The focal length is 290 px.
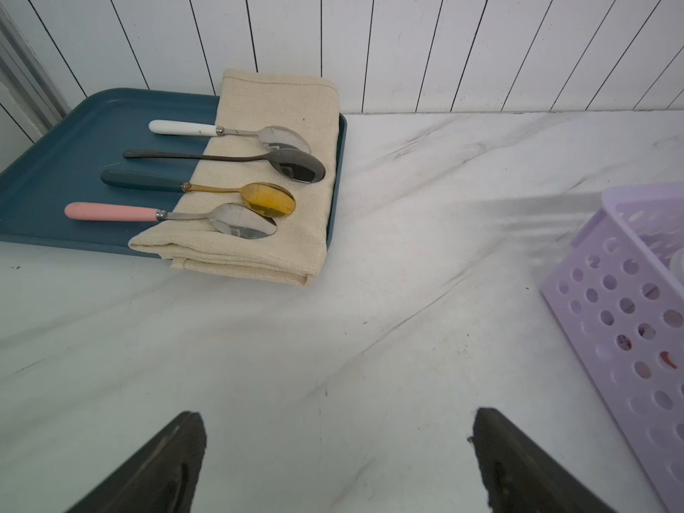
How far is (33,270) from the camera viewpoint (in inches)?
8.31

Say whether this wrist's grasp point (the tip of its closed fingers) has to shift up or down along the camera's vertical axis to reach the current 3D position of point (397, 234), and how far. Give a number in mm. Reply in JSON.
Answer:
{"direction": "up", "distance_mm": 69}

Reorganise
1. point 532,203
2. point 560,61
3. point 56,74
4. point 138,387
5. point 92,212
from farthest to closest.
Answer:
point 560,61 > point 56,74 > point 532,203 > point 92,212 > point 138,387

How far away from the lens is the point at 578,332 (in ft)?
0.68

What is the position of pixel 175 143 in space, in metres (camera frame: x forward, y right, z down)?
(0.300, -0.179, -0.114)

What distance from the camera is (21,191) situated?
0.819 ft

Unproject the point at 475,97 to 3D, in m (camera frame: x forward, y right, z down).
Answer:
(0.399, 0.179, -0.201)

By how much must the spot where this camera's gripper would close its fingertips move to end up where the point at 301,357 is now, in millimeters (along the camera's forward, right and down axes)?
(95, -22, 12)

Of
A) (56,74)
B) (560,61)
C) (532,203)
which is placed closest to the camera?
(532,203)

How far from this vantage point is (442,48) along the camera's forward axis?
0.35 meters

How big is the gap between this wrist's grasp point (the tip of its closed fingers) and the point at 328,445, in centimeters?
8.6

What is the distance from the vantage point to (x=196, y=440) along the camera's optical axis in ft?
0.29

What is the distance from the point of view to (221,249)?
19.1 cm

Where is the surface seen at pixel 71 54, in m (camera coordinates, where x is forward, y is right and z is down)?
(0.310, -0.305, -0.213)

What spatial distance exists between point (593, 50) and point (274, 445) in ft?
1.78

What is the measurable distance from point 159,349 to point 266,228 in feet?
0.35

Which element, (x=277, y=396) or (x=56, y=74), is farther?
(x=56, y=74)

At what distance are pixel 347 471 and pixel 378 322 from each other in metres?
0.09

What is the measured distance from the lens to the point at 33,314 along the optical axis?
0.19 m

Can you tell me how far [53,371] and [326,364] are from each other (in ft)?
0.57

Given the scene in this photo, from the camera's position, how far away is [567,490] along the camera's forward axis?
6.7 centimetres

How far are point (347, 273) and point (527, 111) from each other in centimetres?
38.9

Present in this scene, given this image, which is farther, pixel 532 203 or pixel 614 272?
pixel 532 203

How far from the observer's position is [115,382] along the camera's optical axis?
0.17 m

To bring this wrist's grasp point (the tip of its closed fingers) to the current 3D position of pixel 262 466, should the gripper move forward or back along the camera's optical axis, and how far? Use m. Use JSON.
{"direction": "forward", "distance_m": 0.061}

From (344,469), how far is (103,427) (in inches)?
5.52

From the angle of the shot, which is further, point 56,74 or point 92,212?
point 56,74
